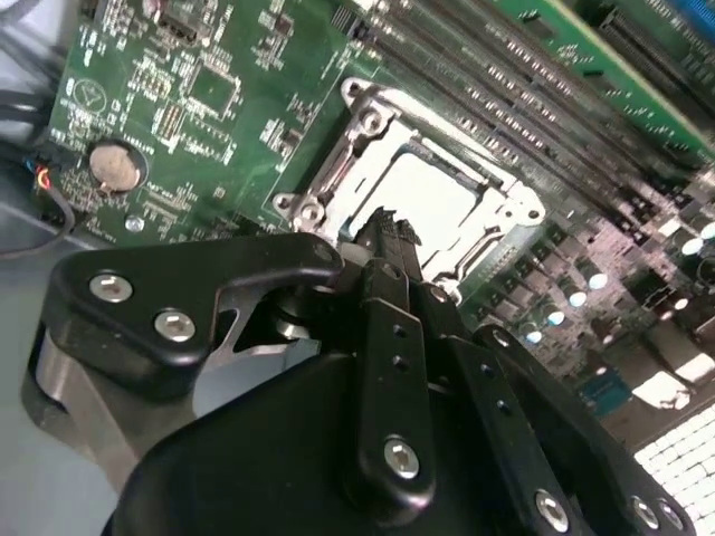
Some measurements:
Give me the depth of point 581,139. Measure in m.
0.176 m.
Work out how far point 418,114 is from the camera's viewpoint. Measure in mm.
171 mm.
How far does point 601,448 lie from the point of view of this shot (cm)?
8.9 cm.
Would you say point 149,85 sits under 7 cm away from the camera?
No.
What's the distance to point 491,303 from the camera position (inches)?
8.6 in.
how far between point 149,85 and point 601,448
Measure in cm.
18.5 cm.
